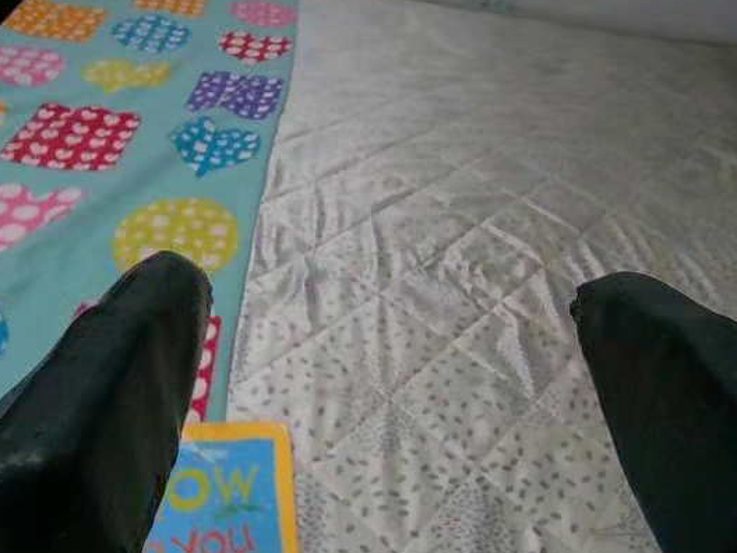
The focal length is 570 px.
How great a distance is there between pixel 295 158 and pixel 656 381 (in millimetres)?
743

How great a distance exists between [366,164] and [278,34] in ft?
1.42

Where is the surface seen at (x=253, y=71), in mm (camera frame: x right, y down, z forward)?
(-194, -344, 945)

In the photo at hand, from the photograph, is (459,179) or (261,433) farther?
(459,179)

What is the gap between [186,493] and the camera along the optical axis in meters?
0.42

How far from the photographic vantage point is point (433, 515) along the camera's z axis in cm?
46.0

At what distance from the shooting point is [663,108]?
1.15m

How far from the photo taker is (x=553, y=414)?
55.1cm

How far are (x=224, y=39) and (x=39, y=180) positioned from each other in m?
0.49

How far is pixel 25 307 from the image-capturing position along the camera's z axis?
0.52m

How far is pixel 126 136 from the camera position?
744mm

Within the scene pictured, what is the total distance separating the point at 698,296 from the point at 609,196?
20.6 centimetres

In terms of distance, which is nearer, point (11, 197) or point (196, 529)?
point (196, 529)

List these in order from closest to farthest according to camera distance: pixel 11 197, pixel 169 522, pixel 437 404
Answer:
pixel 169 522 < pixel 437 404 < pixel 11 197

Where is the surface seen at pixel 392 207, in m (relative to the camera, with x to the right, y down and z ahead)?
(0.032, -0.090, 0.745)

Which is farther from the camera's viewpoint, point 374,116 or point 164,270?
point 374,116

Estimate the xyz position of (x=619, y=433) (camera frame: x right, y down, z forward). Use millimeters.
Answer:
(40, 25, 93)

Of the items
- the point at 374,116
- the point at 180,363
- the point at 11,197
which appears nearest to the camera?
the point at 180,363

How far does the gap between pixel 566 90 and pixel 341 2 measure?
53.3 cm

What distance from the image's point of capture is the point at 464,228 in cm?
73.9

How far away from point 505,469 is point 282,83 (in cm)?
70.7

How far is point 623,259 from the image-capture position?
0.75 metres

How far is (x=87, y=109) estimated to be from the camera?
772 mm
